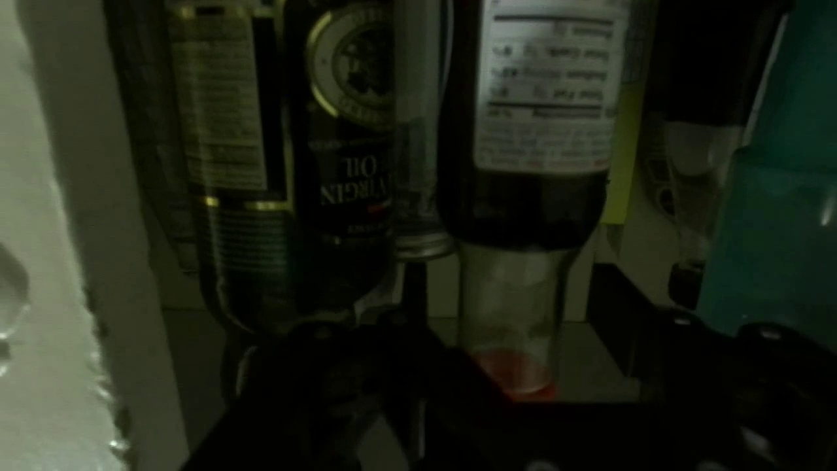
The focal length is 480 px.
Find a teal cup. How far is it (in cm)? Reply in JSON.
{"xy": [771, 248], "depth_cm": 14.9}
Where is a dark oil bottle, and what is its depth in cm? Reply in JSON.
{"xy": [353, 170], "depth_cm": 14.0}
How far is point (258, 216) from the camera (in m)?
0.137
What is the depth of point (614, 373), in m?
0.416
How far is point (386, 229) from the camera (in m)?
0.155
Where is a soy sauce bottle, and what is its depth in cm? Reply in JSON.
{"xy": [535, 203], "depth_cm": 12.0}
